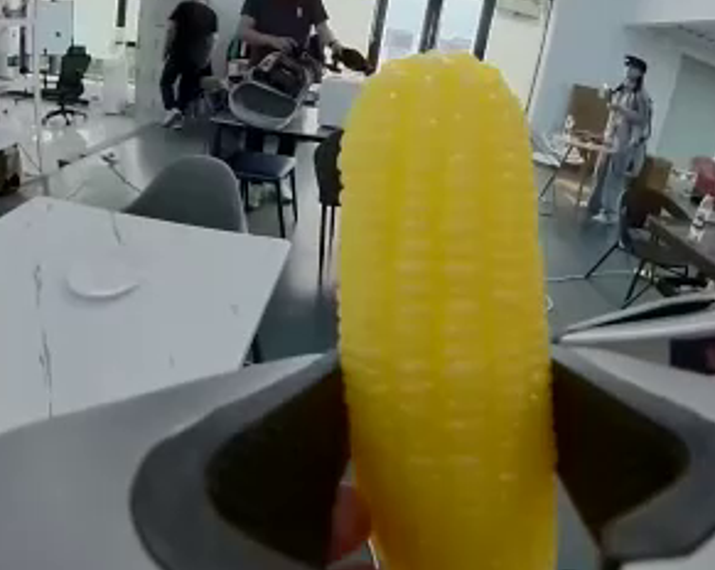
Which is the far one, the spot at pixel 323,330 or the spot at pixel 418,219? spot at pixel 323,330
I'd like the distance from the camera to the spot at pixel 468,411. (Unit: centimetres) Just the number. 9.2
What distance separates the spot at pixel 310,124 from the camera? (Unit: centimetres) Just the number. 177.1
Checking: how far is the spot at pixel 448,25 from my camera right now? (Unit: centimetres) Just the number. 414.4
